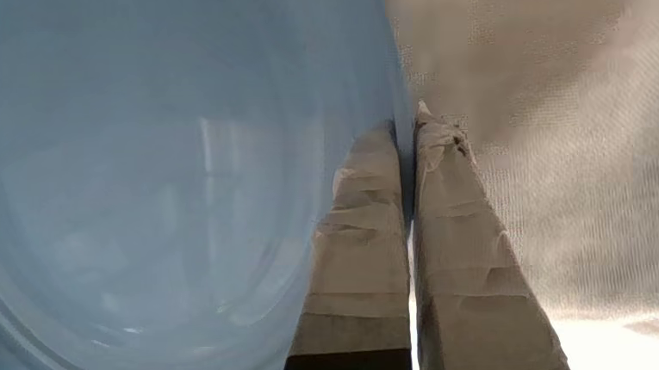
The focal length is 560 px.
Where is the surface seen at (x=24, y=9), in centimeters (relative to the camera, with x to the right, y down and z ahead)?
(-9.7, -5.6, 17.9)

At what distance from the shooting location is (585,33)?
130 millimetres

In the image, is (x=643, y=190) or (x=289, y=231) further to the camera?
(x=289, y=231)

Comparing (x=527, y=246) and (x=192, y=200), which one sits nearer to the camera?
(x=527, y=246)

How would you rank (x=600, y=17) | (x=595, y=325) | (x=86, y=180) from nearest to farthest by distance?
1. (x=600, y=17)
2. (x=595, y=325)
3. (x=86, y=180)

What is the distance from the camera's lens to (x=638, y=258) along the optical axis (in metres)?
0.143

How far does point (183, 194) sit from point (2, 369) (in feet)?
0.300

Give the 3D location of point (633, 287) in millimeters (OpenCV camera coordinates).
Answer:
(83, 28, 147)

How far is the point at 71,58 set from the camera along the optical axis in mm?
180

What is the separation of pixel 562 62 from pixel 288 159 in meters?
0.078

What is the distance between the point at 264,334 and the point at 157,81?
0.273 ft

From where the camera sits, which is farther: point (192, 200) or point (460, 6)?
point (192, 200)

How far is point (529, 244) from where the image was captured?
14.9cm

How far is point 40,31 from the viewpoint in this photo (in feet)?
0.592

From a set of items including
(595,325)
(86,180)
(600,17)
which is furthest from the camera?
(86,180)

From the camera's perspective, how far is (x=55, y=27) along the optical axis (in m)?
0.179

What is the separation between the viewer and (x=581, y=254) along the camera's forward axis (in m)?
0.147

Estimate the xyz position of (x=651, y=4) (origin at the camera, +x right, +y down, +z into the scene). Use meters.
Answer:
(0.077, -0.043, 0.125)

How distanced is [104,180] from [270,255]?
0.210 feet

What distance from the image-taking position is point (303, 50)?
5.87 inches

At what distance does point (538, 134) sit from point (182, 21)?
0.347 feet

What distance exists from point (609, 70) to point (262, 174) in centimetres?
9.8

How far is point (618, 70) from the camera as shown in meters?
0.130
